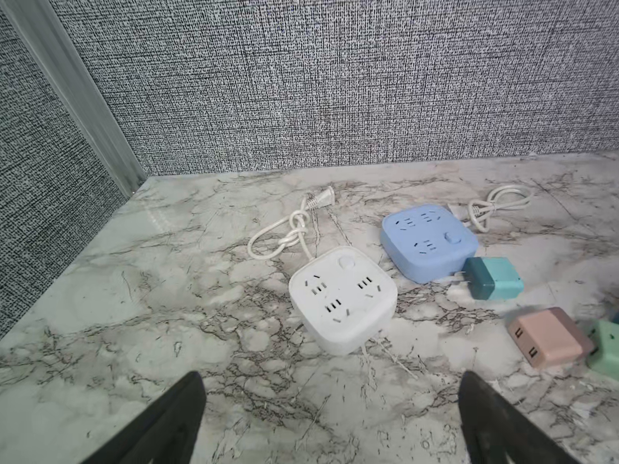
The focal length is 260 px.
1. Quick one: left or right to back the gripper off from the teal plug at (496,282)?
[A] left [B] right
A
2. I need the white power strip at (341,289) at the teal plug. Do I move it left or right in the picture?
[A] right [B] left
A
